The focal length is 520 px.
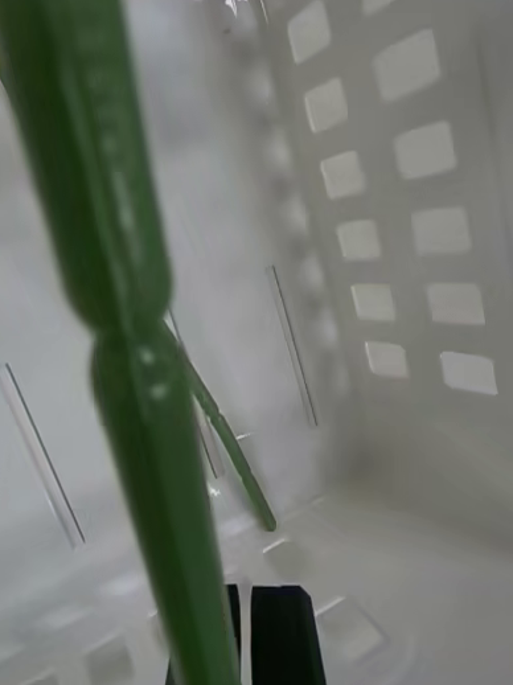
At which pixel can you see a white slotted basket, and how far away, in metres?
[415,158], 0.169 metres

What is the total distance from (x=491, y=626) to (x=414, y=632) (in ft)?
0.079

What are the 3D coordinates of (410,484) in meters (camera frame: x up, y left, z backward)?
(-0.062, -0.067, -0.227)

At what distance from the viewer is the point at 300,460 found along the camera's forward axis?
233mm

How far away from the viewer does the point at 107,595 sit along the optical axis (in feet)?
0.655

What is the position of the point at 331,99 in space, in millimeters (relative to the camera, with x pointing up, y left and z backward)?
(87, -27, -187)

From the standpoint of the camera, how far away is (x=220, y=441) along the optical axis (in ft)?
0.703

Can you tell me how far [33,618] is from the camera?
0.188 meters

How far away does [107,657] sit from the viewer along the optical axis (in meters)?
0.185

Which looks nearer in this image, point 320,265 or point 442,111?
point 442,111

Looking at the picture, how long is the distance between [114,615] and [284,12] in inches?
9.24

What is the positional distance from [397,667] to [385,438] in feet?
0.307

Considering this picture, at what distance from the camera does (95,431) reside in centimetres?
18.9

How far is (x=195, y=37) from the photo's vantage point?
18.7 centimetres

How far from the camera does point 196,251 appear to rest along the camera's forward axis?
19.7 cm

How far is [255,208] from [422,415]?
10.7 centimetres
